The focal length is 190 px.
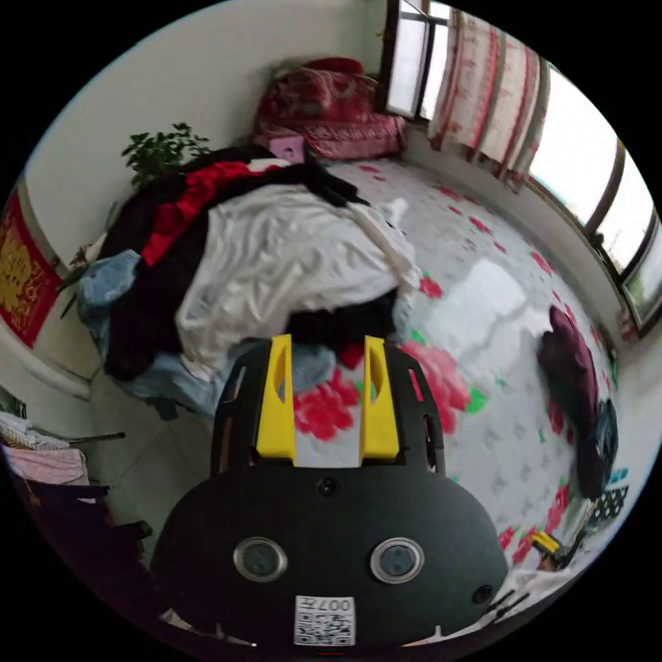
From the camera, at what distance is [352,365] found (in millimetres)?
308
